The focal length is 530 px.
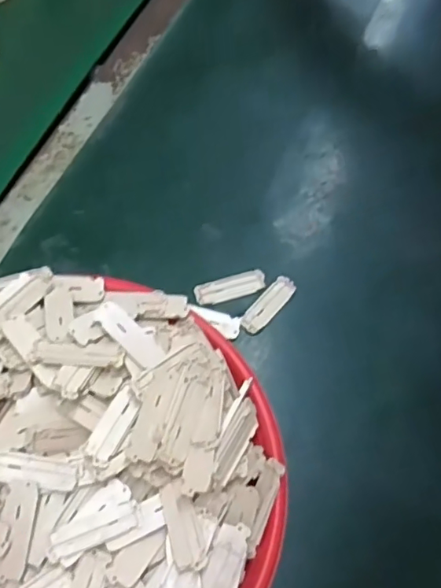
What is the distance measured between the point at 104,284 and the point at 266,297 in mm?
132

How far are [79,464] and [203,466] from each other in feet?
0.263

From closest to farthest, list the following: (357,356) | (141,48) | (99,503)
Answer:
1. (99,503)
2. (357,356)
3. (141,48)

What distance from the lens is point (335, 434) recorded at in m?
0.391

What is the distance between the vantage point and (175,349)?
363mm

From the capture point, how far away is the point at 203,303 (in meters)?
0.437

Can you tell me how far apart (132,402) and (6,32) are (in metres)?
0.499

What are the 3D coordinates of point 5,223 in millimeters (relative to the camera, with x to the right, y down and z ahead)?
(-187, -59, 463)

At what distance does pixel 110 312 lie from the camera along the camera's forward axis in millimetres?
359

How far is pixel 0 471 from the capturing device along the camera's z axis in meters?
0.312

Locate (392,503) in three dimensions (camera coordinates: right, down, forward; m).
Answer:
(0.120, 0.148, 0.362)

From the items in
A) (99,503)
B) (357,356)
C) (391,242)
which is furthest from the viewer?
(391,242)

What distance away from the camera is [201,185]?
49.8cm

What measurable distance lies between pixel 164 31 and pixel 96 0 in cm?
12.8

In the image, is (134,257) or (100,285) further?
(134,257)

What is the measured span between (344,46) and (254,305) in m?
0.347

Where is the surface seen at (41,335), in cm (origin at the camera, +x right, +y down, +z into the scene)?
(-12.0, 2.9, 34.7)

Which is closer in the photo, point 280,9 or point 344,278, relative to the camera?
point 344,278

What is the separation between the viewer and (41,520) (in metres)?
0.314

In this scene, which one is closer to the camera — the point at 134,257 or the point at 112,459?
the point at 112,459

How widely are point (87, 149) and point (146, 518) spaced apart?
1.123 ft

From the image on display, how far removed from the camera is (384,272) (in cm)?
46.5

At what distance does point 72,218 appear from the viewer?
0.465m
